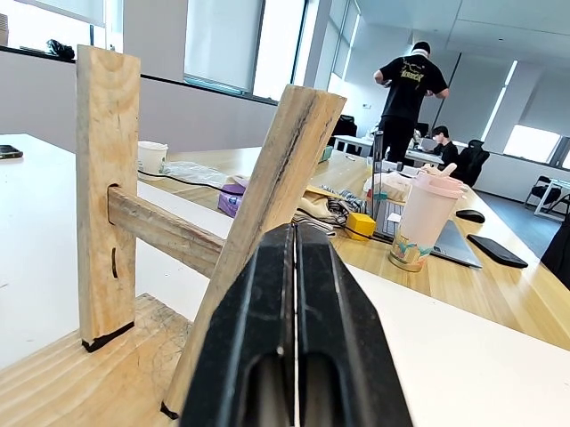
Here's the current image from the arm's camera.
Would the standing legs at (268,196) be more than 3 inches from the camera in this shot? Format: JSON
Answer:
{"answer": true}
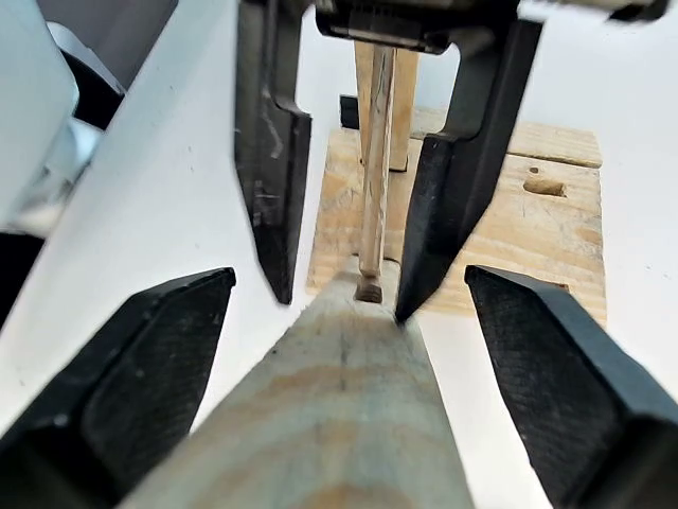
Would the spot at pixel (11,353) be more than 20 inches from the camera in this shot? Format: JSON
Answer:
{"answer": false}
